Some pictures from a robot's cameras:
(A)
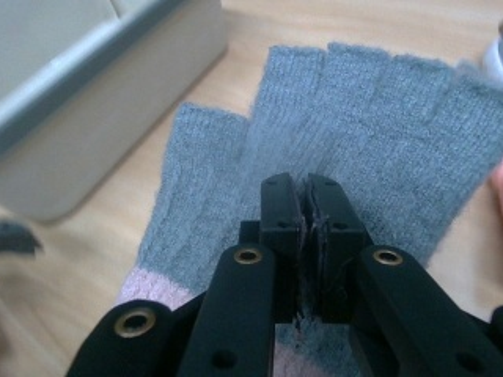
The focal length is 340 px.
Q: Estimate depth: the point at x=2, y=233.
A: 0.161 meters
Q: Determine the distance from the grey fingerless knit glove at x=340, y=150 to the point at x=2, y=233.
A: 0.157 meters
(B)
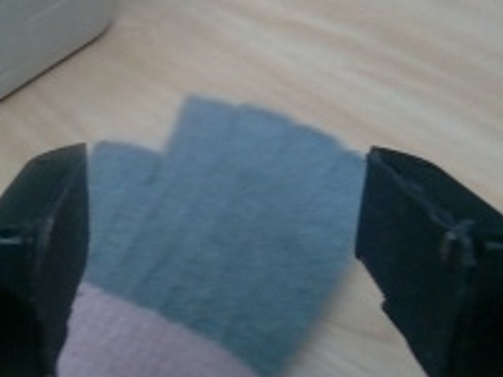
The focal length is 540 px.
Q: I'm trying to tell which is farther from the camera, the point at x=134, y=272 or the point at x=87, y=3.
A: the point at x=87, y=3
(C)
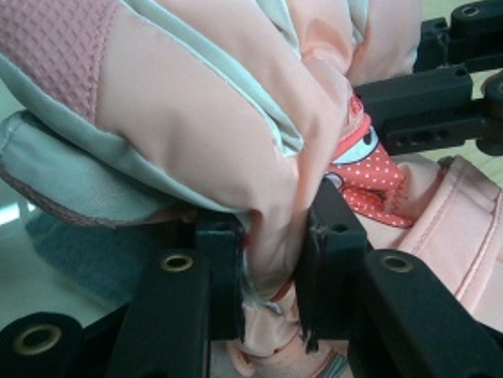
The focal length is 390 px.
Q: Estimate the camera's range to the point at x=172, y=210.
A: 0.086 meters
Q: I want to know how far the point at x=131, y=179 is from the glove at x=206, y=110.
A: 0.022 meters
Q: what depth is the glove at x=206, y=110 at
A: 0.073 meters
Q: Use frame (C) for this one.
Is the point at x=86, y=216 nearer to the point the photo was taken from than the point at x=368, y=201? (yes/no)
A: yes
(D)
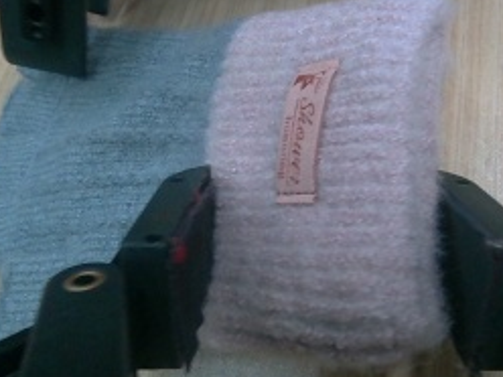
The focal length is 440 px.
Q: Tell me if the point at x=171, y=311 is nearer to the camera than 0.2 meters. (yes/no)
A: yes
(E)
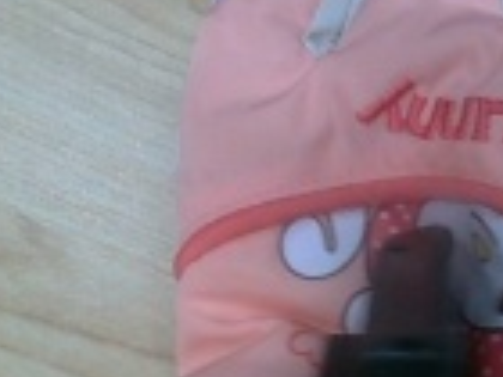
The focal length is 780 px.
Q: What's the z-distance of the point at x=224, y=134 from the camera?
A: 0.108 meters
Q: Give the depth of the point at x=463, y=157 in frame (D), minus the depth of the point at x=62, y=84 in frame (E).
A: -0.040 meters
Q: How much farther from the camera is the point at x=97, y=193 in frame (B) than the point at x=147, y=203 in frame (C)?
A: 0.118 meters
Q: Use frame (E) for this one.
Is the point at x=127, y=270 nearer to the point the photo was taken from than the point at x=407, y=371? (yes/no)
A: no
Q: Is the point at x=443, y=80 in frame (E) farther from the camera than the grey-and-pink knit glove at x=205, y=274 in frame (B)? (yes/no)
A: no
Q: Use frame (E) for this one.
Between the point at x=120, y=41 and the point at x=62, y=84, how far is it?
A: 0.013 meters
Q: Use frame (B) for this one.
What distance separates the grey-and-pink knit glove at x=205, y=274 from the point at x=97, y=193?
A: 0.054 meters
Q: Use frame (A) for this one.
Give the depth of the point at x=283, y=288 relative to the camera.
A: 0.078 meters
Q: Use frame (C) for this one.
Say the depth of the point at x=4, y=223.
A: 0.172 meters
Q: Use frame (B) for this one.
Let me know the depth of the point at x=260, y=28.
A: 0.282 meters
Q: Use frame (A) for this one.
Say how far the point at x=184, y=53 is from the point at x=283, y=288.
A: 0.259 meters
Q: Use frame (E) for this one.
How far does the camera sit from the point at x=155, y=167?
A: 0.143 meters
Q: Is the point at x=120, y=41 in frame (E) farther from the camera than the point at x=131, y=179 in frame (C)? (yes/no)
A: yes
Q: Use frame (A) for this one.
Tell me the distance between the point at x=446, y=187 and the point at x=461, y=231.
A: 0.135 meters
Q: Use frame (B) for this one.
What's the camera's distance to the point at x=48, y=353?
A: 0.071 meters
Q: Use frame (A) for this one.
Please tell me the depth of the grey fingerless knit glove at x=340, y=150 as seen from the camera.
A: 0.108 meters
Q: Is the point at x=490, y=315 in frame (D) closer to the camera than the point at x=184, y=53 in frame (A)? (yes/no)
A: yes
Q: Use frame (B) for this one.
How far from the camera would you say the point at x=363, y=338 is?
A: 0.189 meters
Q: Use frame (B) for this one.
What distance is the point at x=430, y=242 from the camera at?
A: 0.082 meters
